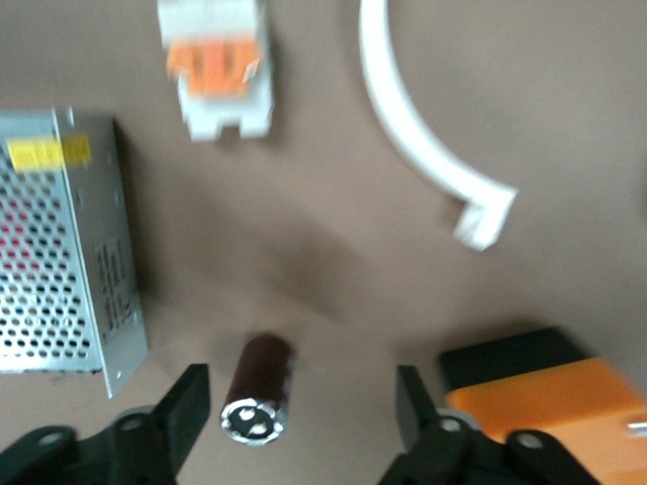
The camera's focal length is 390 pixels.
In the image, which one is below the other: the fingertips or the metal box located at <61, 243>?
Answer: The fingertips.
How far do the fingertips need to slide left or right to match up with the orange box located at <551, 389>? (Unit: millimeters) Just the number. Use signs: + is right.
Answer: 110
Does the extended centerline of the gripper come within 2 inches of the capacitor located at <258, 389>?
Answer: Yes.
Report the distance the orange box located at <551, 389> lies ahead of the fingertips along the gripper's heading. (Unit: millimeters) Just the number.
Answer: 8
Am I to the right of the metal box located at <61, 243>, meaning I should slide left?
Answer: Yes.
